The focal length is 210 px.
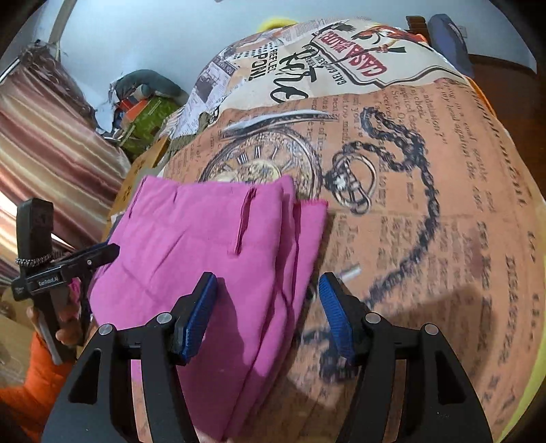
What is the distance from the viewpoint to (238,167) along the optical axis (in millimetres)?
206

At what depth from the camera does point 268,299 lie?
107 mm

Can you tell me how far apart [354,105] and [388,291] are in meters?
0.176

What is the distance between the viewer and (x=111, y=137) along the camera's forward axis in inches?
52.03

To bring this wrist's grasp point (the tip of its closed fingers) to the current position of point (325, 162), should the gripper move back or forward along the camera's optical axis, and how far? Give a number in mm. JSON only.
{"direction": "forward", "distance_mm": 40}

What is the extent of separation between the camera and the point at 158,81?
116.8 cm

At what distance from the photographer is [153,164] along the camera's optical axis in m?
0.678

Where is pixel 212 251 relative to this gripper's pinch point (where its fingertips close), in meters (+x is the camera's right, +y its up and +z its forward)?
(-0.036, 0.020, 0.004)

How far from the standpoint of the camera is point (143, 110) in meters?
1.208

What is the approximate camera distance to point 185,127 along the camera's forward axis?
0.519 meters

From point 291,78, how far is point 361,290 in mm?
302

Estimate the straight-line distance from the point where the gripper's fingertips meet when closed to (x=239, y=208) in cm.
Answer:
5.3

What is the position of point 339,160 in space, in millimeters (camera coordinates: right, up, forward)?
(62, 55, 164)

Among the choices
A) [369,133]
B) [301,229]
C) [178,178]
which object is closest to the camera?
[301,229]

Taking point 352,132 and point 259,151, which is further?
point 259,151

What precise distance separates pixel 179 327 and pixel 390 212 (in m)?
0.140

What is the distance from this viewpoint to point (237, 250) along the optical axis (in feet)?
0.413

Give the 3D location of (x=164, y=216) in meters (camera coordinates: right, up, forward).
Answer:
(-0.090, 0.008, 0.170)

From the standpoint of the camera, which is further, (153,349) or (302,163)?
(302,163)

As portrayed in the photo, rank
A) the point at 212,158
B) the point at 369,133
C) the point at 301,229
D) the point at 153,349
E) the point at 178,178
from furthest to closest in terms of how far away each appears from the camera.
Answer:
the point at 178,178 > the point at 212,158 > the point at 369,133 > the point at 301,229 > the point at 153,349

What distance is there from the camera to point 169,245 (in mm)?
150

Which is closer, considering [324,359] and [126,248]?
[324,359]

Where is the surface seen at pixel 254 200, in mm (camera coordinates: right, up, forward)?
(-8, 17, 141)

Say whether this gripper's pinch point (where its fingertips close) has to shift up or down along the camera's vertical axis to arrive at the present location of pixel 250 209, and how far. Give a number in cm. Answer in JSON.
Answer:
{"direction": "up", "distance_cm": 4.7}

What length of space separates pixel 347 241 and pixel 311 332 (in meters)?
0.063

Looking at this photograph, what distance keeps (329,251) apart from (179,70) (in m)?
1.746

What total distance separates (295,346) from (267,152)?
16.9cm
